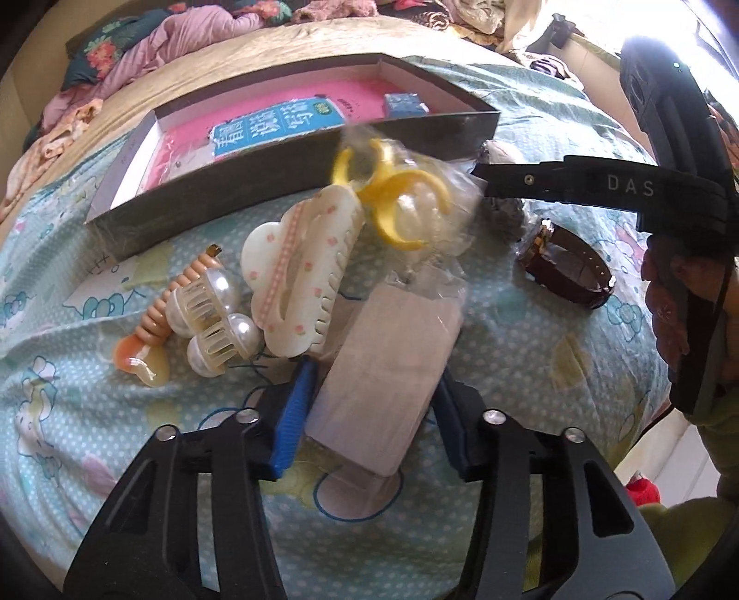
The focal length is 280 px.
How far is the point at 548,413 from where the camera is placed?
10.7cm

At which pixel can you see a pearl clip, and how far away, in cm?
(215, 315), 10.6 cm

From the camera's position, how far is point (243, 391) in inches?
4.20

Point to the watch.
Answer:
(566,266)

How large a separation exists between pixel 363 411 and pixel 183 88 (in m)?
0.620

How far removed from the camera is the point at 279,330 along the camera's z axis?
0.104 meters

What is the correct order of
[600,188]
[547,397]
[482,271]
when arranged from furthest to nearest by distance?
1. [482,271]
2. [547,397]
3. [600,188]

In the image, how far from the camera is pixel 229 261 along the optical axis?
0.454ft

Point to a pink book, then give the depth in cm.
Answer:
(296,120), 21.4 cm

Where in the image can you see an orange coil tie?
(162, 319)

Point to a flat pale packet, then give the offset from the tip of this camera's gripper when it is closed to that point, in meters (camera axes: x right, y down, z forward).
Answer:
(388,369), offset (0.007, -0.008, -0.031)

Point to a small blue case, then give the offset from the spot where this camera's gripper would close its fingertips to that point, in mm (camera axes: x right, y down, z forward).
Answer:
(405,104), offset (29, -184, 56)

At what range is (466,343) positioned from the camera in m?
0.123

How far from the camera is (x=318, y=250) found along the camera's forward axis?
10.9cm

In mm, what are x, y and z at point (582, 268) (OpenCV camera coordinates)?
(146, -18, 154)

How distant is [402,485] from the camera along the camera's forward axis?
3.66 inches

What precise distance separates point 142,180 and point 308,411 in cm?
25.4

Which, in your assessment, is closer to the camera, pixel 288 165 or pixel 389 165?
pixel 389 165

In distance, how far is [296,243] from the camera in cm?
11.2

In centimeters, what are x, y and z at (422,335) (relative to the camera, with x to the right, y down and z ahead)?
(2.0, 1.5, 10.3)

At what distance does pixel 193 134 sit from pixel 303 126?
0.424 feet

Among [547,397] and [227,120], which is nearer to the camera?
[547,397]

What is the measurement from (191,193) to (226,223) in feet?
0.097
